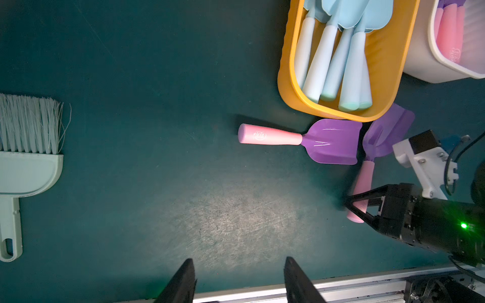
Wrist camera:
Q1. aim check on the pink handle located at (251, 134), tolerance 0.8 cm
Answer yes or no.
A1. no

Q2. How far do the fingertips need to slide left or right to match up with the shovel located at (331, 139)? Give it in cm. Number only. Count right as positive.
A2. 15.2

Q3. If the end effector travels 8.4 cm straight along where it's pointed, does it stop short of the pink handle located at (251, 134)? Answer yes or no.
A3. yes

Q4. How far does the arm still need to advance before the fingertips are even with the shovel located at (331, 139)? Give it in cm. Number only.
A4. 20.4

